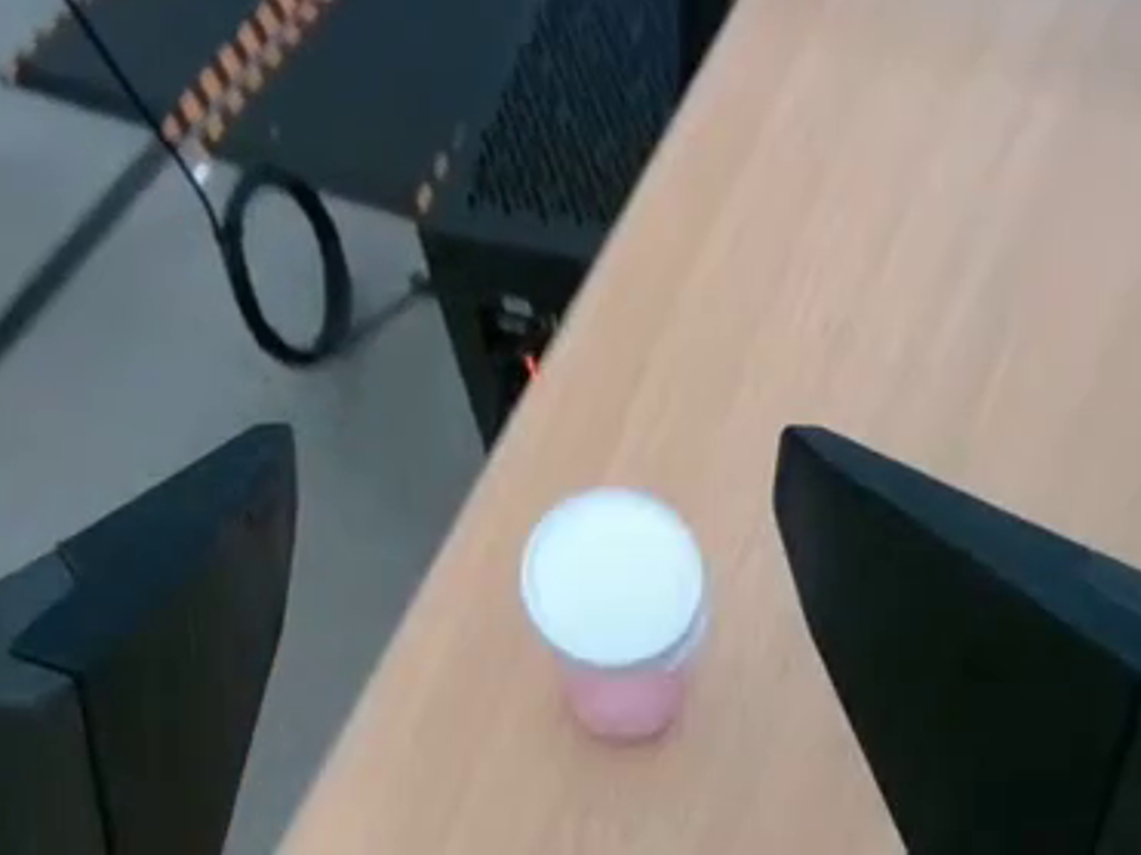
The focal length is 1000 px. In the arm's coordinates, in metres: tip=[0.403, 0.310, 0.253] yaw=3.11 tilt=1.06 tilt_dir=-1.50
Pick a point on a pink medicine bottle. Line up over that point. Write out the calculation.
Pink medicine bottle: pixel (613, 610)
Spot straight below the gripper: (564, 639)
Gap right in the picture: about 0.007 m
Gap up in the picture: about 0.003 m
Picture right, in the arm's axes = (cos(yaw), sin(yaw)) = (cos(3.11), sin(3.11)) = (-1.000, 0.032)
Picture up, in the arm's axes = (-sin(yaw), cos(yaw)) = (-0.032, -1.000)
Move = gap right * picture right + gap up * picture up = 0.007 * (-1.000, 0.032) + 0.003 * (-0.032, -1.000) = (-0.007, -0.003) m
Goal = tip + move = (0.403, 0.310) + (-0.007, -0.003) = (0.396, 0.307) m
Distance to move = sqrt((-0.007)^2 + (-0.003)^2) = 0.008 m
Lined up already (within 0.02 m)? 0.008 < 0.02, so yes
